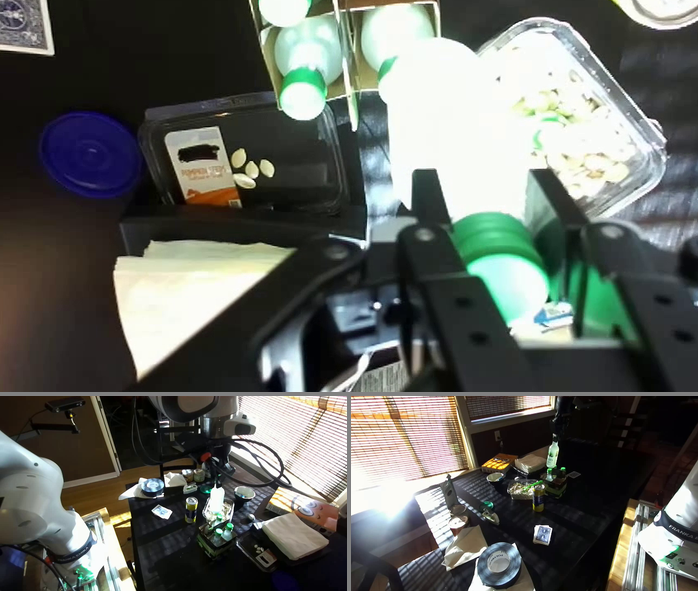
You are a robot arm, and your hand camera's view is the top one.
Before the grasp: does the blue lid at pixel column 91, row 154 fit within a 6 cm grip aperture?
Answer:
No
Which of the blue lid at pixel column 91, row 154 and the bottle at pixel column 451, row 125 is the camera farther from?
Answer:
The blue lid is the farther one.
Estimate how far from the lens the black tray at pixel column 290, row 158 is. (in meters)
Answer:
It's roughly 0.544 m from the lens.
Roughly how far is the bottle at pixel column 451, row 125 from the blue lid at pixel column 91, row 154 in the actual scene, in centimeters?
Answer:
About 45.1 cm apart.
